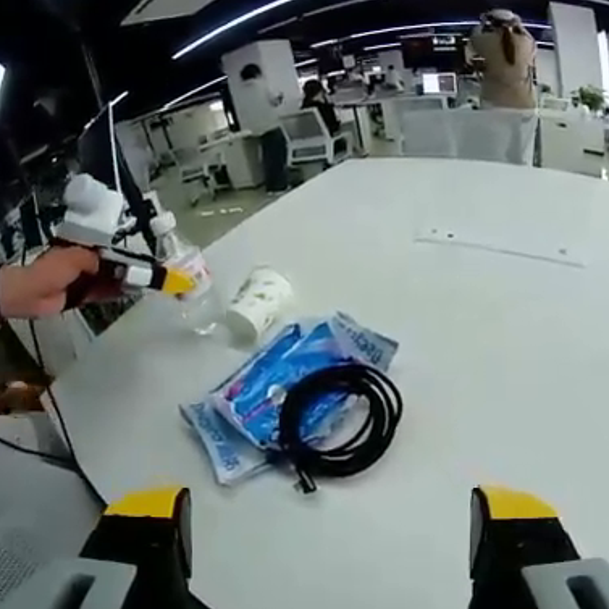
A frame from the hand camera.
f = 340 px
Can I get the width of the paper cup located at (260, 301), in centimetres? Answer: 5.9
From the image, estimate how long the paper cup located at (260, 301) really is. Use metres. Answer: 0.097
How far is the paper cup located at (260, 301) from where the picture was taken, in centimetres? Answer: 41.2
